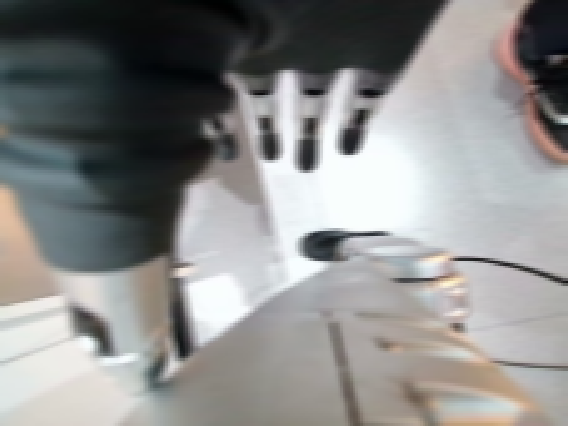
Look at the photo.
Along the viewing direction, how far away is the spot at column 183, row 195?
The camera is 6.7 cm from the spot at column 183, row 195.

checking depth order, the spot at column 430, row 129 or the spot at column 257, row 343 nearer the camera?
The spot at column 257, row 343 is nearer.

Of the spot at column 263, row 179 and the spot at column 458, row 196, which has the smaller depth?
Going with the spot at column 458, row 196.

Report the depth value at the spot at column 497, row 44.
53.6 cm or so.

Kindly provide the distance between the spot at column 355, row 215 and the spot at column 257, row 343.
Close to 56.5 cm.

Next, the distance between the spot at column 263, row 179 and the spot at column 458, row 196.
roughly 40.6 cm

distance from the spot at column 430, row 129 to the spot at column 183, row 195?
Roughly 64.0 cm.

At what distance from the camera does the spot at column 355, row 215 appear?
I'd say 60.7 cm.

